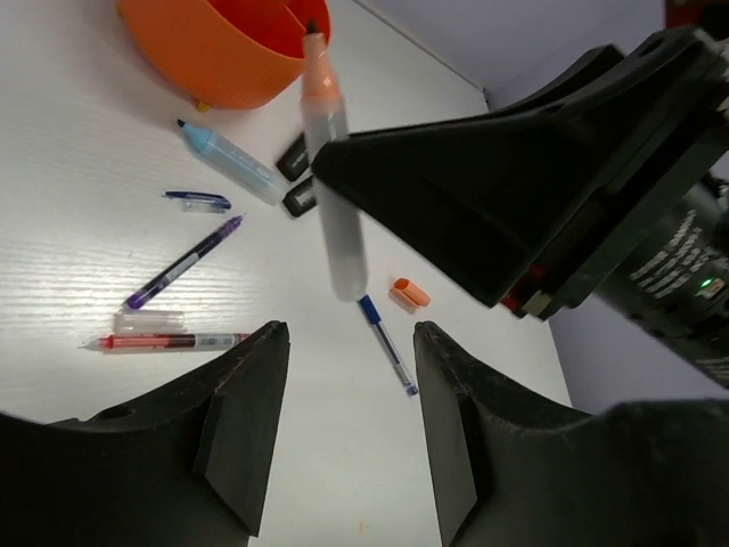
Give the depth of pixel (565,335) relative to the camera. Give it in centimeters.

about 79.6 cm

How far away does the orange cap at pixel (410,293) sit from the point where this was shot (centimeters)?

about 47.7 cm

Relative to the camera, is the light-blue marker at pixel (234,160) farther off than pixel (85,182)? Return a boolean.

true

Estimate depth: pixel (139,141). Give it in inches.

about 12.6 in

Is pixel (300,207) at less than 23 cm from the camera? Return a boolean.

false

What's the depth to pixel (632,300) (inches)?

about 6.4 in

